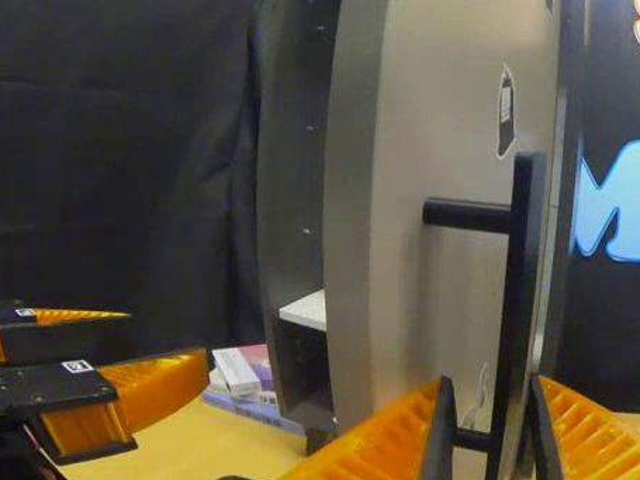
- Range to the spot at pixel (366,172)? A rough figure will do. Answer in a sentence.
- The spot at pixel (366,172) sits 5 in from the camera.
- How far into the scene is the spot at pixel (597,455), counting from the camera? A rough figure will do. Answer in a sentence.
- The camera's distance to the spot at pixel (597,455) comes out to 3 in.
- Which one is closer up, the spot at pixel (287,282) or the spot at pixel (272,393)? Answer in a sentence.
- Between the spot at pixel (287,282) and the spot at pixel (272,393), the lens is nearest to the spot at pixel (287,282).
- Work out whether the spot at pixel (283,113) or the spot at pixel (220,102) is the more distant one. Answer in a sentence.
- Seen from the camera, of the spot at pixel (283,113) and the spot at pixel (220,102) the further one is the spot at pixel (220,102).
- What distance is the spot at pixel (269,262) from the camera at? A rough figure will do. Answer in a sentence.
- Relative to the camera, the spot at pixel (269,262) sits at a depth of 22 in.
